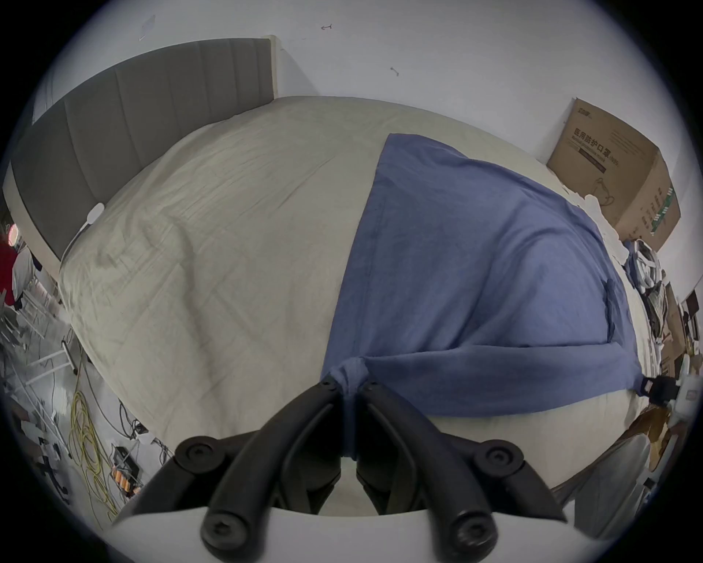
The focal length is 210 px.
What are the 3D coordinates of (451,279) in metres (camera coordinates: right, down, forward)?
(0.082, -0.002, 0.160)

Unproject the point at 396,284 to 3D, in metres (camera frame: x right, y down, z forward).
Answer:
(0.034, 0.002, 0.154)

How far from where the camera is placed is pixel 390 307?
142 mm

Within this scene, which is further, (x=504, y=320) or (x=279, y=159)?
(x=279, y=159)

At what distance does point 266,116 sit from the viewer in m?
0.457

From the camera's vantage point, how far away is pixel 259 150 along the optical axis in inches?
11.37

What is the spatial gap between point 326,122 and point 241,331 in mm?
491

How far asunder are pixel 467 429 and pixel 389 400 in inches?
3.17

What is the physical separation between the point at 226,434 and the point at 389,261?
0.549ft

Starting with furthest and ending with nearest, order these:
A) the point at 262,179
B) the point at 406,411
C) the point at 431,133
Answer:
the point at 431,133, the point at 262,179, the point at 406,411

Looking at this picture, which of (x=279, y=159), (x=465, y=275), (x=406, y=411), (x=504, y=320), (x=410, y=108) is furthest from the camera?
(x=410, y=108)

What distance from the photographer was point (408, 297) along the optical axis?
0.148 metres

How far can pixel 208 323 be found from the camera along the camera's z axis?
0.399 feet

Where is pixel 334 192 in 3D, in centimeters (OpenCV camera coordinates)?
(-1.9, -9.9, 21.6)

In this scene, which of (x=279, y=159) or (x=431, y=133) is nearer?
(x=279, y=159)

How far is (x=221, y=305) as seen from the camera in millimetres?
131

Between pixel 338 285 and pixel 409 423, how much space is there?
0.345 ft

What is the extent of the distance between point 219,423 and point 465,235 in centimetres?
26.0

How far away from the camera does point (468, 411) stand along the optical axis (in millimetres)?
104

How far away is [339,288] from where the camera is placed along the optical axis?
14.8cm

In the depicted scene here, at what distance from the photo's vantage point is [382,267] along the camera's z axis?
0.163 m

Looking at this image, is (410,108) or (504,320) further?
(410,108)

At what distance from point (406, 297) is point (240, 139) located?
452 mm
